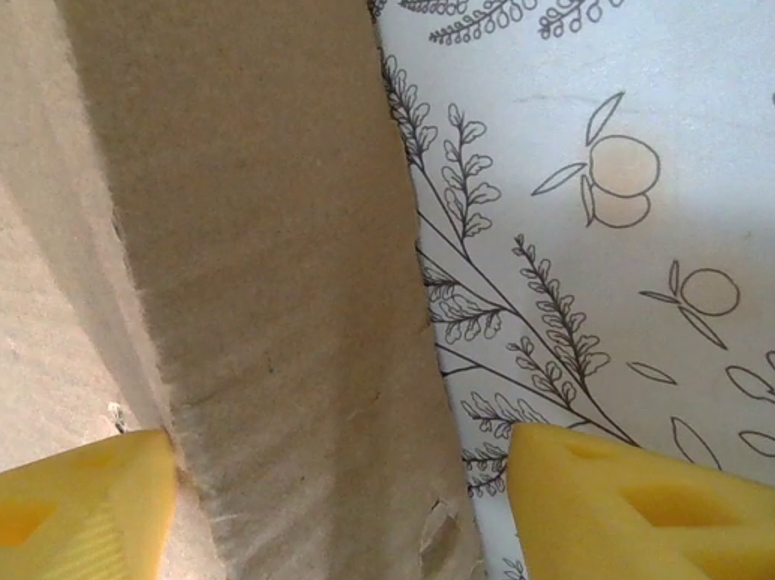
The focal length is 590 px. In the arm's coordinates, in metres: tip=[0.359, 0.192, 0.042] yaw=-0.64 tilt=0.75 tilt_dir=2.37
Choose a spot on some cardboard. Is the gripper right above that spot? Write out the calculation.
Cardboard: at (129, 194)
Going straight down, the gripper lands at: (387, 416)
Error right in the image ≈ -0.016 m
Error up in the image ≈ 0.045 m
Image right, in the arm's axes = (cos(yaw), sin(yaw)) = (cos(-0.64), sin(-0.64)) = (0.802, -0.597)
Image up, in the arm's axes = (-sin(yaw), cos(yaw)) = (0.597, 0.802)
Move = error right * image right + error up * image up = -0.016 * (0.802, -0.597) + 0.045 * (0.597, 0.802) = (0.014, 0.046) m
Goal = tip + move = (0.359, 0.192) + (0.014, 0.046) = (0.373, 0.238) m
Distance to move = sqrt(0.014^2 + 0.046^2) = 0.048 m
Lined up (within 0.02 m)? 0.048 >= 0.02, so no
